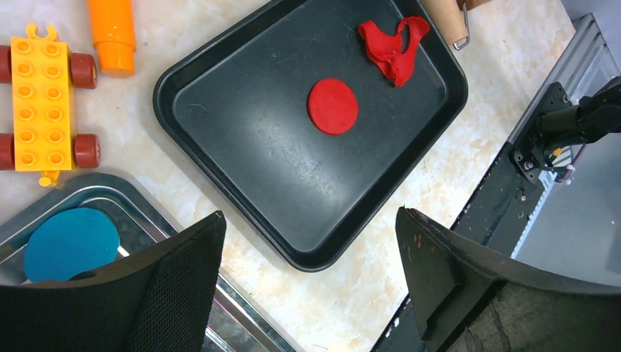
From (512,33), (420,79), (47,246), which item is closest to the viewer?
(47,246)

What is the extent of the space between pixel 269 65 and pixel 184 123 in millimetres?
108

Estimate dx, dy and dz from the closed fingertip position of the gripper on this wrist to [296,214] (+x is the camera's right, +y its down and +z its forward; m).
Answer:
(-0.020, 0.022, 0.189)

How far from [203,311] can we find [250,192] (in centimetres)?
20.8

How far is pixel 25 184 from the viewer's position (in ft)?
0.793

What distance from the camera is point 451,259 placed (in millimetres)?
93

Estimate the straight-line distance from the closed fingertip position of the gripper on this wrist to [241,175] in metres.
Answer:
0.182

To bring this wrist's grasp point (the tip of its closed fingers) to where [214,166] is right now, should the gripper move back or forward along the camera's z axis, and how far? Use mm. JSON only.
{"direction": "forward", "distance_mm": 154}

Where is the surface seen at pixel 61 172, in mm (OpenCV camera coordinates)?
(-201, -3, 248)

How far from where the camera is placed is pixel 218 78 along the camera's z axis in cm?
31.0

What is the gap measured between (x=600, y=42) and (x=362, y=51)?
605 mm

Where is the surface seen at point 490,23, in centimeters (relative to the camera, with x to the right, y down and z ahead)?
(27.9, -24.3, 50.0)

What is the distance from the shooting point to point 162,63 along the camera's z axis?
0.948 ft

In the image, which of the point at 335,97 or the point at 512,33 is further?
the point at 512,33

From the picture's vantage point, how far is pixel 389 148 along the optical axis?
39.8 centimetres

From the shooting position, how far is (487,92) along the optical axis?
0.488 m

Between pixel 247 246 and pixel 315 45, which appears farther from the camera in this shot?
pixel 315 45

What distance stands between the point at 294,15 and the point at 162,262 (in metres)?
0.335

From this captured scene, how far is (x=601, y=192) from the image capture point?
61.3 cm

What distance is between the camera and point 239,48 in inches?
12.62

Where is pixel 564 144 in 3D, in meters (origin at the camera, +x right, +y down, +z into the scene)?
(0.397, -0.050, 0.498)

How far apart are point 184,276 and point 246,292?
0.233 m

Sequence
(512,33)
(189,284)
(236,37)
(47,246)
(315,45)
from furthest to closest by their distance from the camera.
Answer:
(512,33), (315,45), (236,37), (47,246), (189,284)

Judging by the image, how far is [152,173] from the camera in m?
0.281

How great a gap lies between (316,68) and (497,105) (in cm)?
32.0

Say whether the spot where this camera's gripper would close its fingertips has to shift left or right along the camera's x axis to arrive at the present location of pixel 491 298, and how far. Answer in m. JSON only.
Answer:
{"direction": "right", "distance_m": 0.041}
